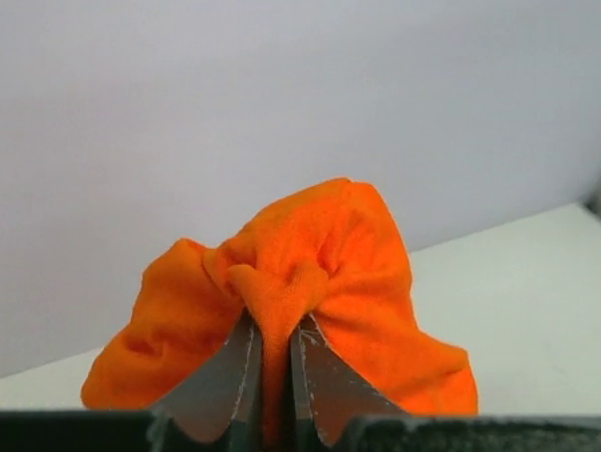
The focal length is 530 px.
Range to point (425, 282)? (in inches)
=> 34.7 in.
Between point (261, 145) and point (446, 364), which is nearer the lens?
=> Point (446, 364).
Camera-to-point (428, 153) range? (in inches)
=> 31.3 in.
Give me the depth of point (391, 389). (in inches)
=> 5.8 in.
How far away does point (377, 314) sit from the point where this was shot? (in inches)
=> 5.9 in.
